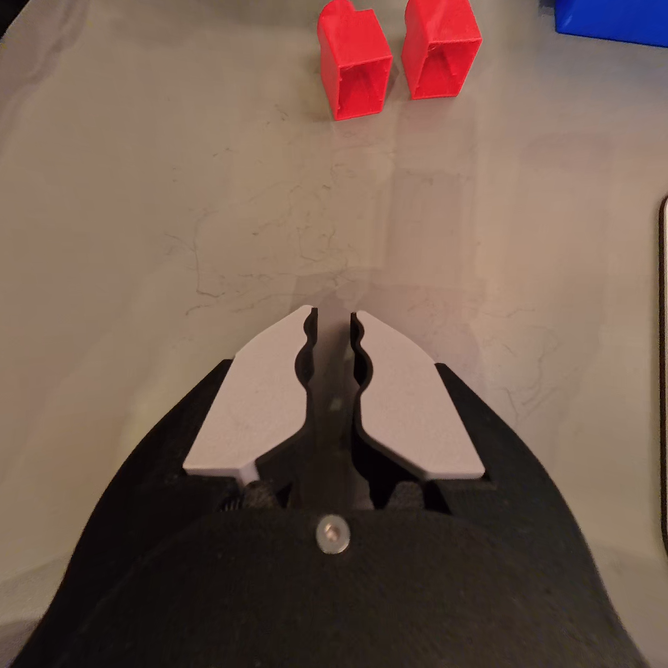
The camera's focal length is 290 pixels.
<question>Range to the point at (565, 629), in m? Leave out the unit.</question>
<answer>0.041</answer>
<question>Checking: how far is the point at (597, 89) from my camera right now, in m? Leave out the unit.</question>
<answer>0.196</answer>
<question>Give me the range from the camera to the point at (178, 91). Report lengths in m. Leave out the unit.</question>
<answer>0.183</answer>
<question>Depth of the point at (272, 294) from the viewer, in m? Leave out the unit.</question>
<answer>0.155</answer>
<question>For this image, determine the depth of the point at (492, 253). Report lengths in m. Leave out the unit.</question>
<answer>0.166</answer>
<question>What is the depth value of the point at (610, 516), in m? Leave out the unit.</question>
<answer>0.136</answer>
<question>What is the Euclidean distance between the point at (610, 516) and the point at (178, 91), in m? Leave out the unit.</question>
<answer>0.332</answer>
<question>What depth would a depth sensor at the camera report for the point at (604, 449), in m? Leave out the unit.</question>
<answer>0.143</answer>
